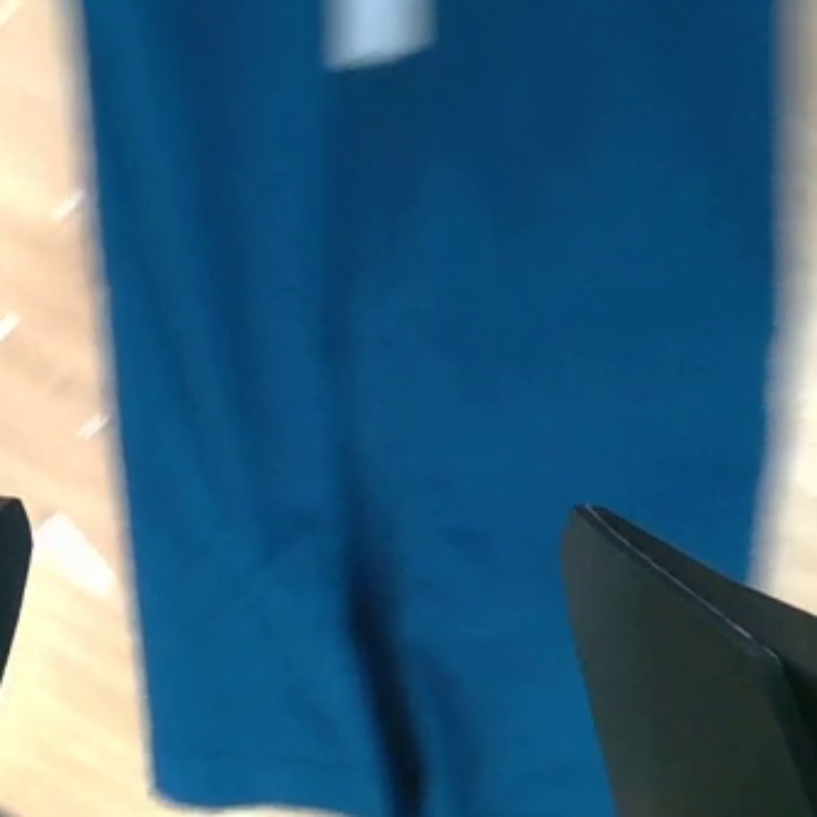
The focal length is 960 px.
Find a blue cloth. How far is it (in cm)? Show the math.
Pixel: (443, 295)
Edge pixels: (115, 365), (767, 365)
Size in the image = 767 - 115 = 652 px
True size ≈ 20.0 cm
Depth = focal length · true size / size in the image = 960 · 20.0 / 652 = 29.4 cm
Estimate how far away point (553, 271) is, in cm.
26.9
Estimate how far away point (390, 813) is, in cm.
34.0
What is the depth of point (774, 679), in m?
0.081
